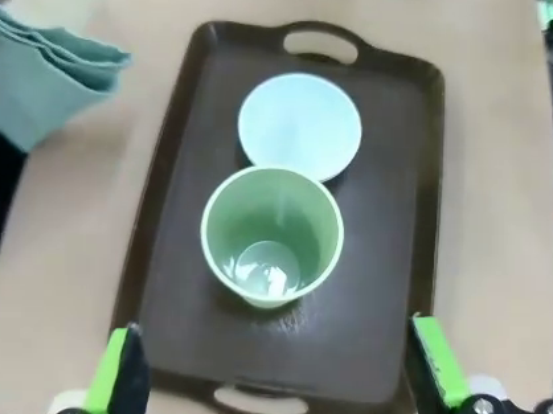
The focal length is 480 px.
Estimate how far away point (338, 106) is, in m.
0.452
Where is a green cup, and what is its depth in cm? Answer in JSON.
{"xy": [273, 233], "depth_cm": 42.6}
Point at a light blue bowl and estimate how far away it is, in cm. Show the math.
Pixel: (299, 121)
Opposite edges: (242, 109), (359, 139)
Size in pixels = √((359 - 242)² + (139 - 109)²) = 121 px
Physical size ≈ 11.4 cm
Distance from the camera = focal length × physical size / size in pixels = 480 × 11.4 / 121 = 45.2 cm
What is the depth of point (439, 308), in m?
0.457
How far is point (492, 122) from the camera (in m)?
0.537
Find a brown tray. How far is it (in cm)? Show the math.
Pixel: (328, 349)
Opposite edges: (143, 196), (436, 248)
Size in pixels = √((436 - 143)² + (248 - 196)²) = 298 px
Physical size ≈ 28.5 cm
Distance from the camera = focal length × physical size / size in pixels = 480 × 28.5 / 298 = 45.9 cm
